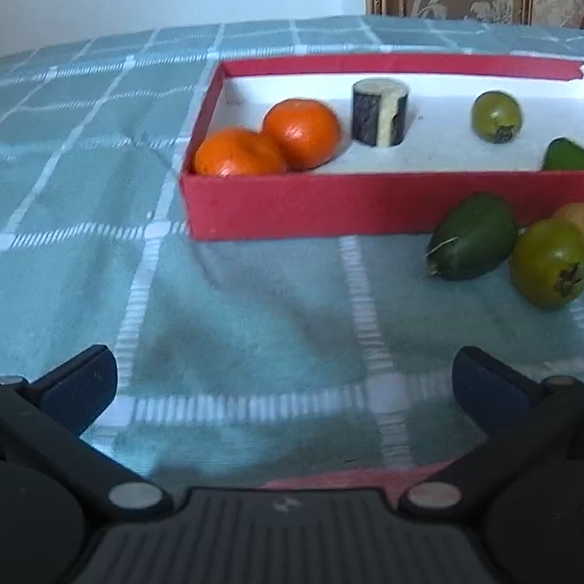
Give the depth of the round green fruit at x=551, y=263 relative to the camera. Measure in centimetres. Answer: 17.0 centimetres
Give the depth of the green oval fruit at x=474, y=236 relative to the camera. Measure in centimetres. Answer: 19.0 centimetres
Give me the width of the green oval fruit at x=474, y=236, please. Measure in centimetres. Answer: 3.0 centimetres
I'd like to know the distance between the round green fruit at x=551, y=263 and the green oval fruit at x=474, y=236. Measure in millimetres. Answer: 33 millimetres
